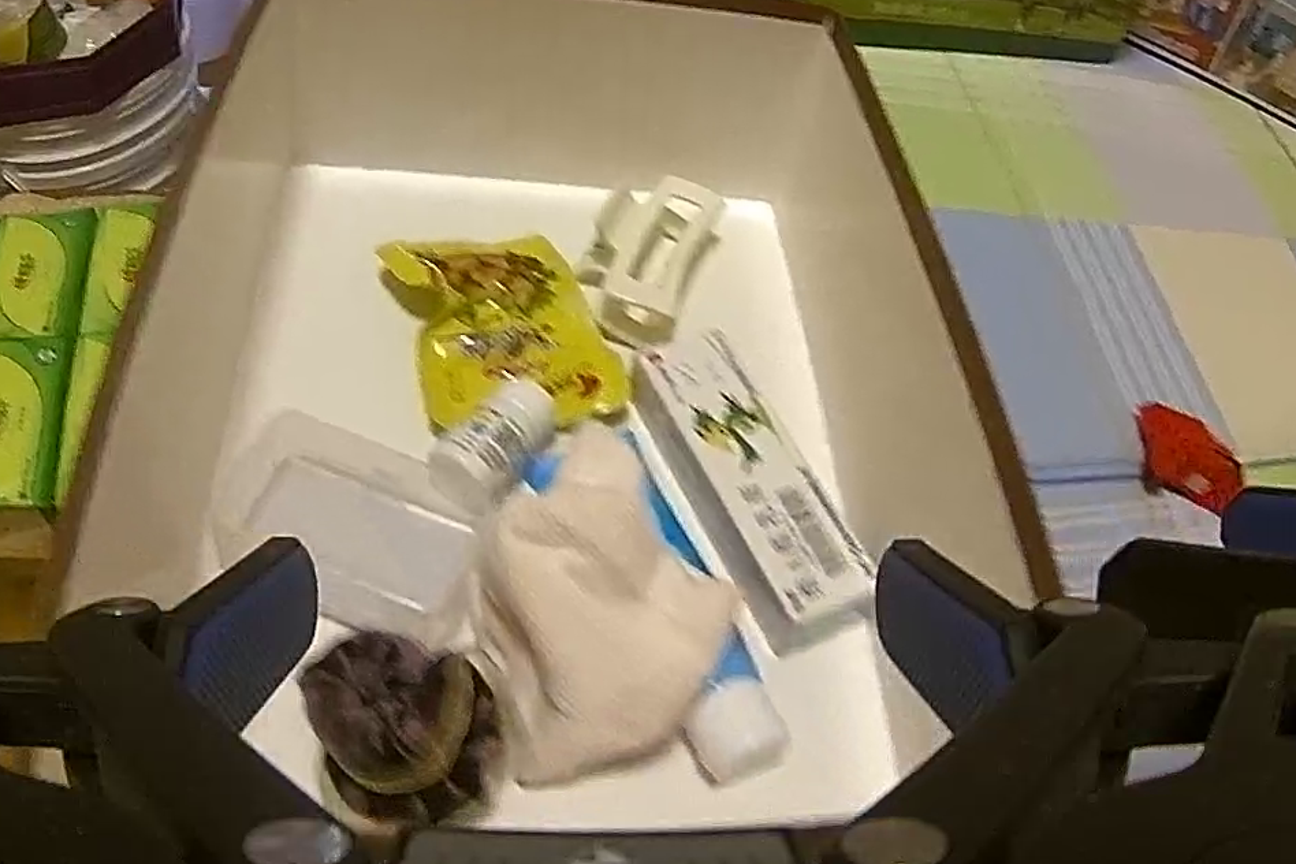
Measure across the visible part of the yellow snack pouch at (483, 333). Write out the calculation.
Physical size ~ 7.2 cm
Edge pixels: (416, 354), (585, 302)
Apparent size = sqrt((585 - 416)**2 + (354 - 302)**2) = 177 px
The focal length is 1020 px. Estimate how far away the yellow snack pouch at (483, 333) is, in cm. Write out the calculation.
Distance = focal length * physical size / apparent size = 1020 * 7.2 / 177 = 41.5 cm
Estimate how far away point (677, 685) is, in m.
0.280
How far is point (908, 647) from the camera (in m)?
0.123
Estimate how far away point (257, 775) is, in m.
0.067
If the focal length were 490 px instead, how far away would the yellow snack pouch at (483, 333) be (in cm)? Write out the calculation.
Distance = focal length * physical size / apparent size = 490 * 7.2 / 177 = 19.9 cm
